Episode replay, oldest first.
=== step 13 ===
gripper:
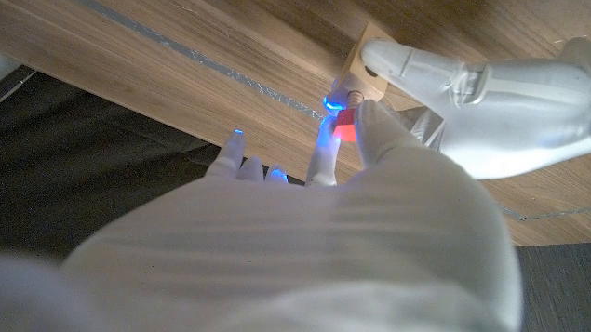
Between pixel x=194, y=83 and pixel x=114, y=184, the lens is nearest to pixel x=194, y=83.
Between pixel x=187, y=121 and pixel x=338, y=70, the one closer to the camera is pixel x=338, y=70.
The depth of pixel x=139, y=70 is 39.5 cm.
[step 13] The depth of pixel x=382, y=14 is 23.1 cm.
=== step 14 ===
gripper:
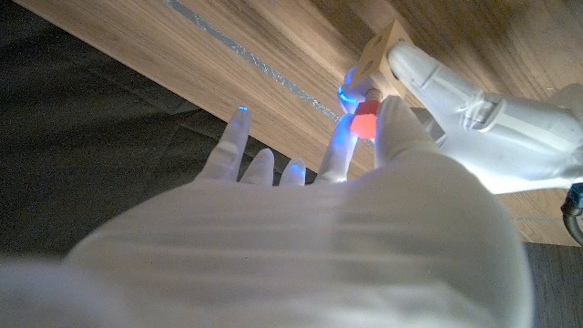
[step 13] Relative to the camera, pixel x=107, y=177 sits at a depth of 46.0 cm.
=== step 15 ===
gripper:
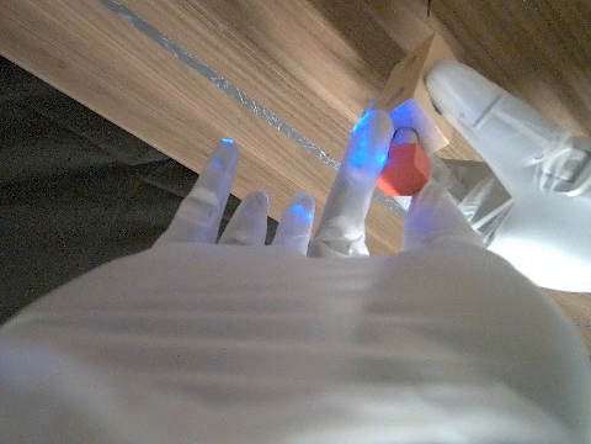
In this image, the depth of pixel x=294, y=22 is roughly 23.9 cm.
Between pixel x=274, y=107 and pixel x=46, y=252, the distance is 40.9 cm.
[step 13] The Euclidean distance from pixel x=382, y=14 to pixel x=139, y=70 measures 41.6 cm.
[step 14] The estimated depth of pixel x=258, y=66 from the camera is 33.7 cm.
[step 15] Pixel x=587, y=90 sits 21.0 cm from the camera.
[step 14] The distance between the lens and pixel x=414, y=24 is 21.8 cm.
